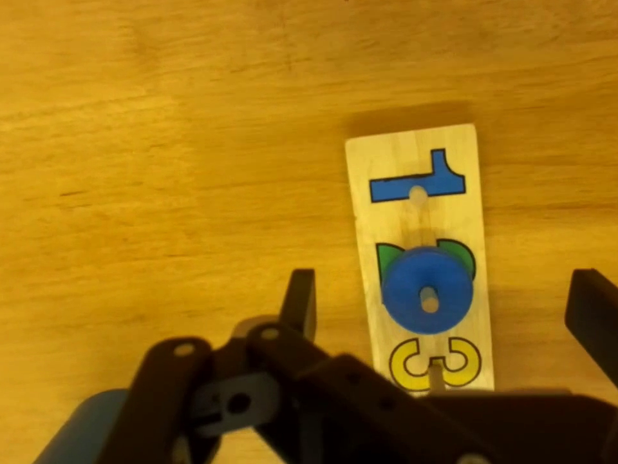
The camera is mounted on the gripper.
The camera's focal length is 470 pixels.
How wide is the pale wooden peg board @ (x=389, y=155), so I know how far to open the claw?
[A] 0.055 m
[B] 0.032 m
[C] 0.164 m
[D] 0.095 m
A
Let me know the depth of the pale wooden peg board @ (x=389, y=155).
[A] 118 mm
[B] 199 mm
B
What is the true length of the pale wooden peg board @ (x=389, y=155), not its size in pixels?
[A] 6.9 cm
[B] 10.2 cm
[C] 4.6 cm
B
